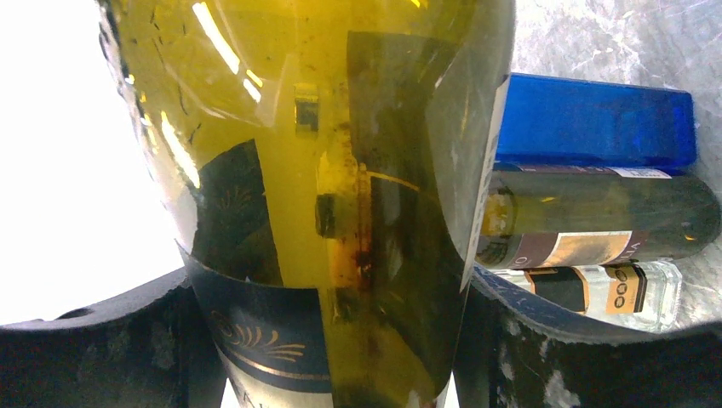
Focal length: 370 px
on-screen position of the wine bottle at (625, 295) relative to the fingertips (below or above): below
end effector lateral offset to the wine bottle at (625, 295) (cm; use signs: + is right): 20.9
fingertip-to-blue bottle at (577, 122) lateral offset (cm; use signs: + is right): 16.0
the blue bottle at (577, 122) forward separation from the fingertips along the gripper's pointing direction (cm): 13.1
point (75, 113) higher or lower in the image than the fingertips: higher
